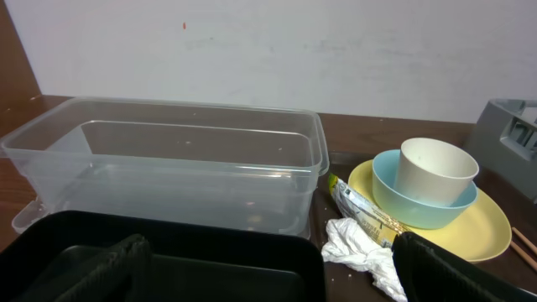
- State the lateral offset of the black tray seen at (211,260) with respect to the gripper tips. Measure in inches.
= left 2
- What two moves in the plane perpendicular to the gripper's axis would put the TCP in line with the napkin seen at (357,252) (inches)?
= right 3, down 5
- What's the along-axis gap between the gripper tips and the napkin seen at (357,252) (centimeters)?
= 12
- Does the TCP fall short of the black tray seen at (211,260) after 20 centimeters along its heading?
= No.
